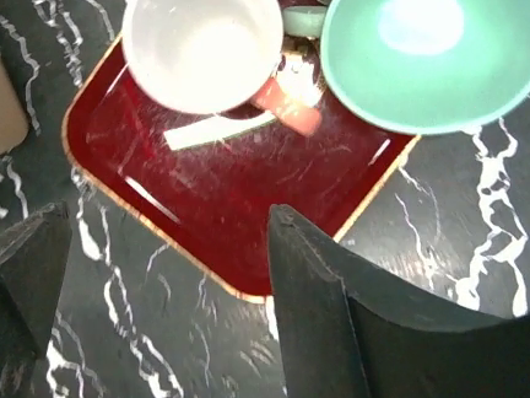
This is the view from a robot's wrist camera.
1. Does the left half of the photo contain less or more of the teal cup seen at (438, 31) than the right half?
Less
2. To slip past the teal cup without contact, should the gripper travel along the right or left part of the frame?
Left
